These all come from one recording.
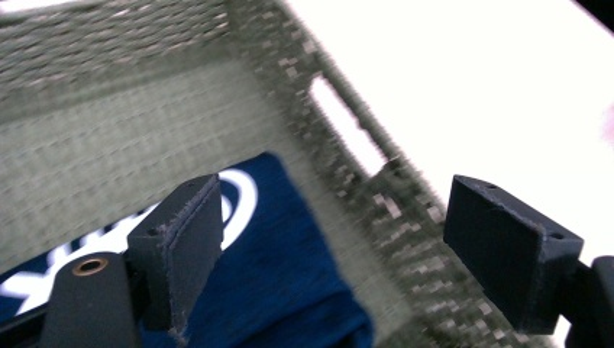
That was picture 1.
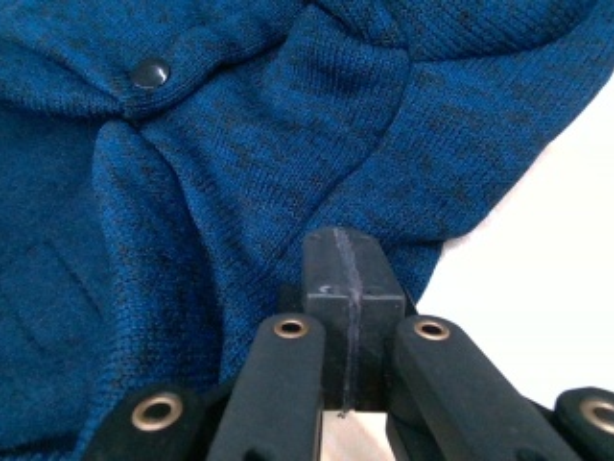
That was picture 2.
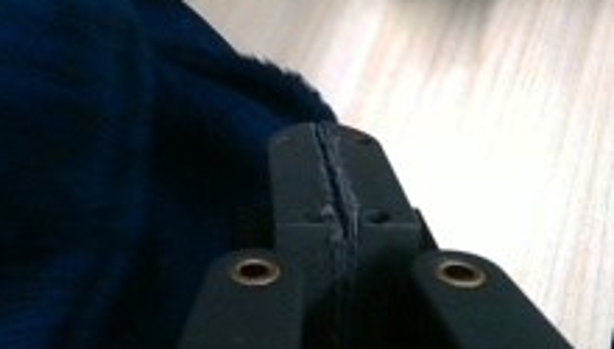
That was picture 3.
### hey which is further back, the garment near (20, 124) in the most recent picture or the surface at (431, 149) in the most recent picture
surface at (431, 149) in the most recent picture

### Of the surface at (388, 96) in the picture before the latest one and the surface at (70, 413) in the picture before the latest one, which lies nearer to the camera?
surface at (70, 413) in the picture before the latest one

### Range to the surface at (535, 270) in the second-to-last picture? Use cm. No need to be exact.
12

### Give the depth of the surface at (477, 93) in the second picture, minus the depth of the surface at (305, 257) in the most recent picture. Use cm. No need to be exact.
4

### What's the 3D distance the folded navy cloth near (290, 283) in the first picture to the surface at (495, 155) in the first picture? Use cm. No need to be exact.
27

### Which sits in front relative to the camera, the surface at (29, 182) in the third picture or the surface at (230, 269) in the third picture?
surface at (230, 269) in the third picture

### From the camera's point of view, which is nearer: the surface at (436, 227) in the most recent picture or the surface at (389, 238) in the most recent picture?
surface at (389, 238) in the most recent picture

